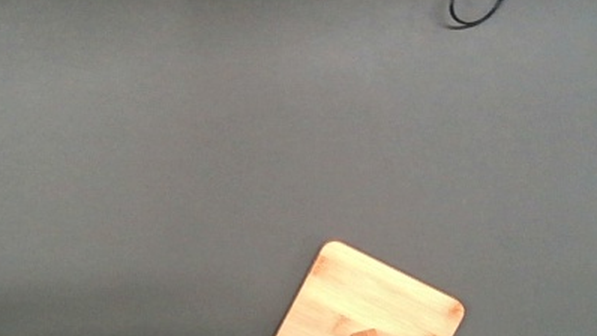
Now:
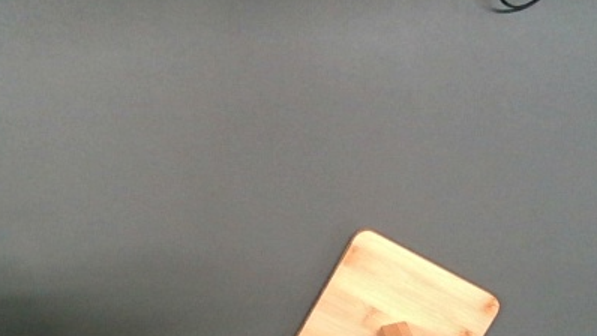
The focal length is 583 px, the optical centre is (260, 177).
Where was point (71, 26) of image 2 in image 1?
[42, 50]
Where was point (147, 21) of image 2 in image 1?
[116, 44]
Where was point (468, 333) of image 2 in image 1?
out of view
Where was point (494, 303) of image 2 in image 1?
[459, 308]
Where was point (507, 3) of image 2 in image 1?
[460, 20]
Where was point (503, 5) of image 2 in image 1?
[456, 22]
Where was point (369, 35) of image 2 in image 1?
[330, 53]
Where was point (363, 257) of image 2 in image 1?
[331, 267]
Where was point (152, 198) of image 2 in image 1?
[125, 215]
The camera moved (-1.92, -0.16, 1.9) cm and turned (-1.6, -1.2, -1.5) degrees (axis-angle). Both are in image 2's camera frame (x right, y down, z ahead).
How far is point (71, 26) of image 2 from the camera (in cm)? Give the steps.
Match in image 1: (42, 50)
Lens distortion: small
Corrected for the turn = (42, 50) rotated by (1.6, 1.2, 1.5) degrees = (58, 28)
Shift in x = 58 - 71 = -13 px
Pixels from centre = 58 - 260 = -202 px
Depth = (focal length * move right - pixels from centre * move ahead) / shift = (583 * (-1.92) - (-202) * 1.9) / (-13) = (-1119.36 - (-383.8)) / (-13) = -735.56 / (-13) = 56.6 cm
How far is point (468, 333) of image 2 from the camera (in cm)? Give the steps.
Match in image 1: out of view, so can't triangulate
Estimated depth ~ 57.3 cm
